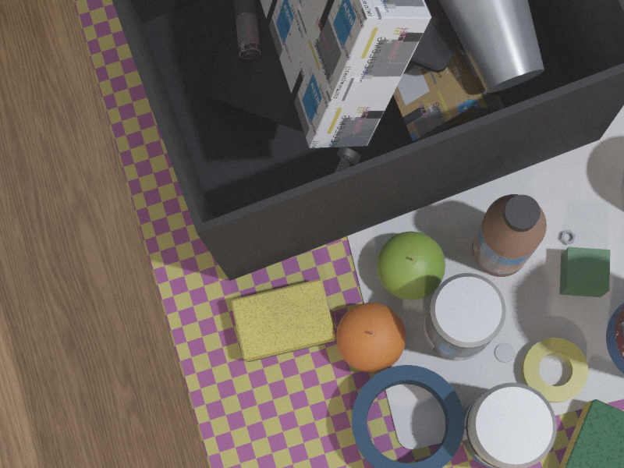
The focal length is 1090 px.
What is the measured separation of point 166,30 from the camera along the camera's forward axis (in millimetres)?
1154

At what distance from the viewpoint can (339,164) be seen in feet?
3.605

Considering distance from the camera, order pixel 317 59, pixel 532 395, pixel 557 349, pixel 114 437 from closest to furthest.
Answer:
pixel 317 59 < pixel 532 395 < pixel 557 349 < pixel 114 437

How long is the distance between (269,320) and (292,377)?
0.212ft

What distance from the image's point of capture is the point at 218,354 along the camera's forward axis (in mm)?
1084

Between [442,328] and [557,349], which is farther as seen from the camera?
[557,349]

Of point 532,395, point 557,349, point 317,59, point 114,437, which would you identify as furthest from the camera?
point 114,437

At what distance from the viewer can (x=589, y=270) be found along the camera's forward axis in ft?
3.416

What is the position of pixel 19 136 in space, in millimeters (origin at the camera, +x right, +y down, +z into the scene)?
(-475, -159, 1782)

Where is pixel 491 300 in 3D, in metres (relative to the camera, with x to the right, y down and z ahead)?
(0.157, 0.058, 0.957)

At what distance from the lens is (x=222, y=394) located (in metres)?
1.075

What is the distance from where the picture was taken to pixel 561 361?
1063mm

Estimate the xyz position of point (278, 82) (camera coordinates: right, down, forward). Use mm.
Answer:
(-31, -142, 1027)

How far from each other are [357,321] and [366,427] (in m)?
0.097

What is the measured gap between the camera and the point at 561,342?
1049 mm

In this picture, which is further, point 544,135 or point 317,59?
point 544,135

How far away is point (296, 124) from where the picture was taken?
40.40 inches

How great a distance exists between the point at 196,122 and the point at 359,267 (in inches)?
8.94

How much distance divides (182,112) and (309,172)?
0.148 m

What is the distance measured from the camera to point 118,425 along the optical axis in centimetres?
167.4

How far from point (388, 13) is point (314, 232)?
0.283 metres

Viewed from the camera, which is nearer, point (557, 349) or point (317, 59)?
point (317, 59)

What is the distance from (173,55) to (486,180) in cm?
35.0
